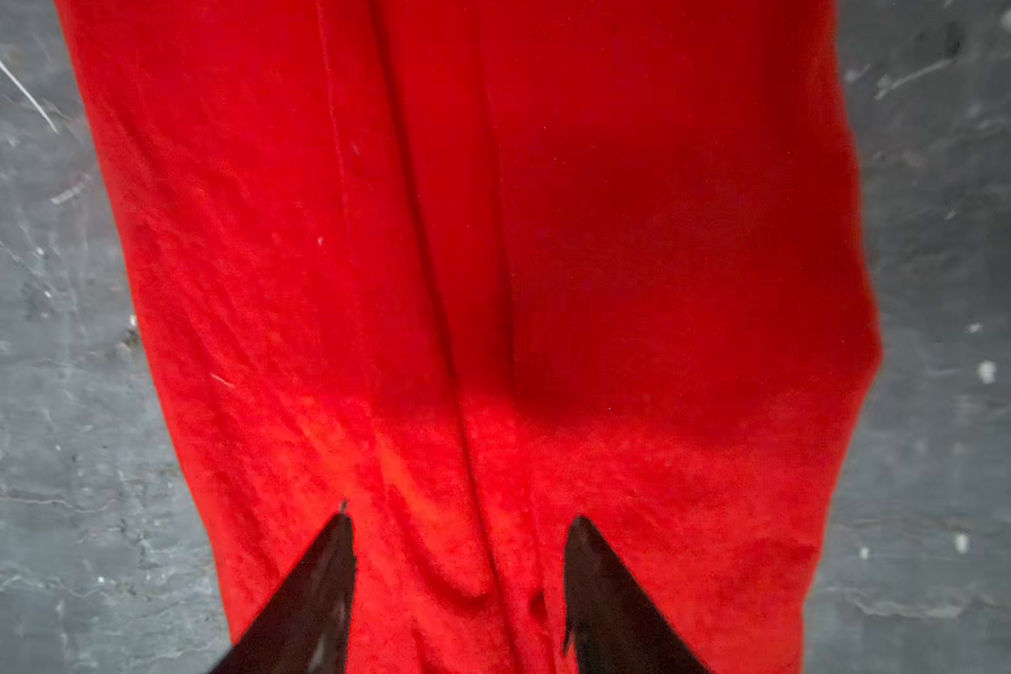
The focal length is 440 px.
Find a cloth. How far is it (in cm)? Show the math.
Position in the image: (462, 519)
Endpoints: (131, 285), (869, 285)
Apparent size = 869 − 131 = 738 px
Physical size ≈ 25.4 cm
Depth = focal length × physical size / apparent size = 440 × 25.4 / 738 = 15.1 cm
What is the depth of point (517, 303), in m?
0.150
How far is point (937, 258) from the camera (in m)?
0.143
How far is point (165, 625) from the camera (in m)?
0.168
